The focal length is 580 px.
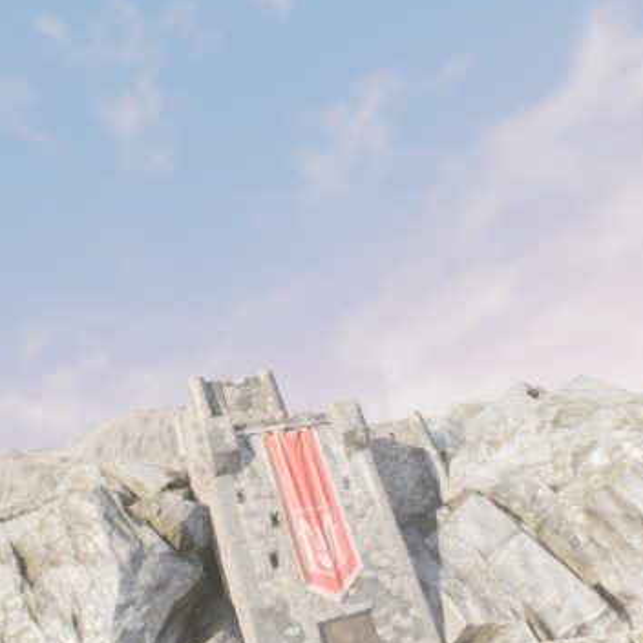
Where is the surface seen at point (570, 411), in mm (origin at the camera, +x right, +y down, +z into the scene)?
(15569, 6173, 38301)

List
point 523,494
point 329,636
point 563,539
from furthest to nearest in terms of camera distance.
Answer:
1. point 523,494
2. point 563,539
3. point 329,636

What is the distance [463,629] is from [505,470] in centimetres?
1057

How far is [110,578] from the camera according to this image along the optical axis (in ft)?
75.2

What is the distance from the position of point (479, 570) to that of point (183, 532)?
1585 centimetres

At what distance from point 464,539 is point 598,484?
7.64 metres

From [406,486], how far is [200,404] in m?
13.5

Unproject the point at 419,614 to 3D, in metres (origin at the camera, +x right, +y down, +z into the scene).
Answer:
(4.79, 14.63, 27.58)

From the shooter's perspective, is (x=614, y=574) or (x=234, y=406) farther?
(x=234, y=406)

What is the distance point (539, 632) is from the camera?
27.6 m

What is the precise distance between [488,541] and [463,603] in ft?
13.3

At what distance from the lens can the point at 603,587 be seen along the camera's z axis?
29.3 m

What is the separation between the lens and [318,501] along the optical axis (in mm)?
28848

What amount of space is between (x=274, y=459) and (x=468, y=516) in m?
12.1

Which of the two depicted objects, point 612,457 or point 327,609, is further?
point 612,457

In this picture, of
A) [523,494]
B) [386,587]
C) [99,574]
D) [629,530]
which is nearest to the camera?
[99,574]

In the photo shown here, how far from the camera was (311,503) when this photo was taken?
93.4ft

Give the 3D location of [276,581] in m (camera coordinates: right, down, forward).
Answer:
(-2.09, 12.31, 25.70)

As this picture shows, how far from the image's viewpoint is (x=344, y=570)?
27.2 metres

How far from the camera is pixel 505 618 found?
28.3 m

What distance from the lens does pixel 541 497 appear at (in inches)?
1328

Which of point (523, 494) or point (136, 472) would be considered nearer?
point (136, 472)

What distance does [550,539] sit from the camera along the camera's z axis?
3179 cm
